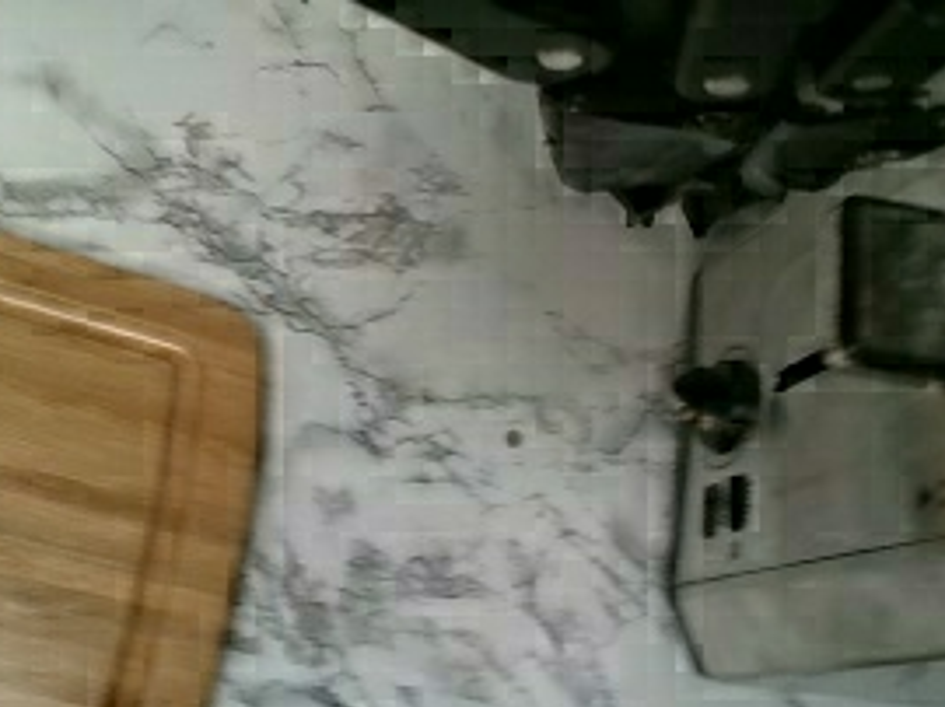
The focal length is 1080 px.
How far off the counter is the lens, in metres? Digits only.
0.341
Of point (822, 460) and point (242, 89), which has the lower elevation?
point (242, 89)
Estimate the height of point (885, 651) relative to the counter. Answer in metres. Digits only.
0.113
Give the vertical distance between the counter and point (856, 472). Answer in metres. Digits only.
0.117
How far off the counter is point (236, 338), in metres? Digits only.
0.019
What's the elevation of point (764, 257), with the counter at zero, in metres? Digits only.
0.068
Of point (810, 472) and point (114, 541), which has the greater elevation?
point (810, 472)
